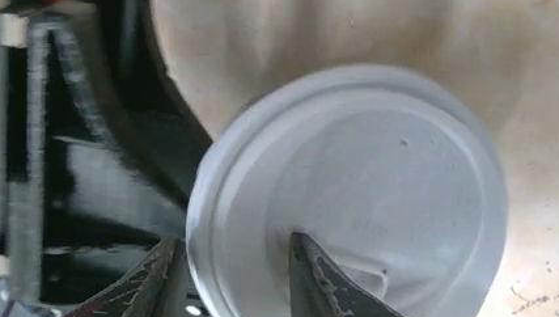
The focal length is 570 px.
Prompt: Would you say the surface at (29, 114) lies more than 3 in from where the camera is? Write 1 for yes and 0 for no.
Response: 1

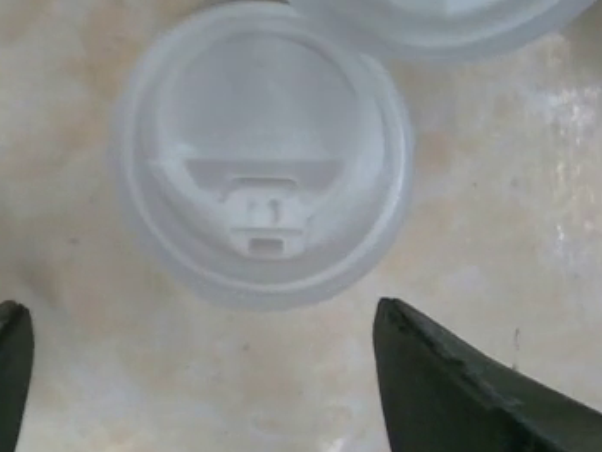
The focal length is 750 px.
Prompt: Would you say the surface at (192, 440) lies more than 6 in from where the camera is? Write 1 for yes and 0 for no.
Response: 1

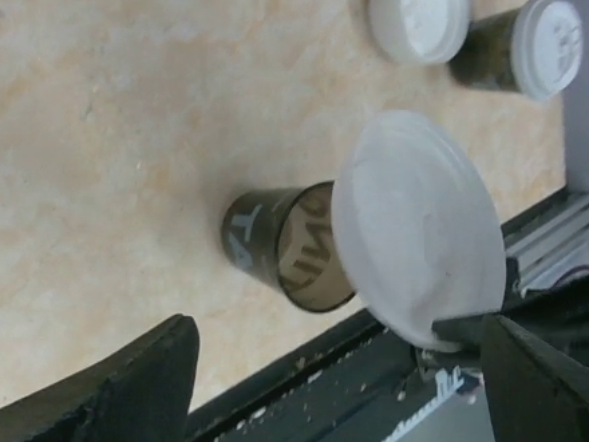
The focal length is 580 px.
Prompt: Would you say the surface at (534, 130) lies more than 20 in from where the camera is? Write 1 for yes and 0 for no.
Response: 1

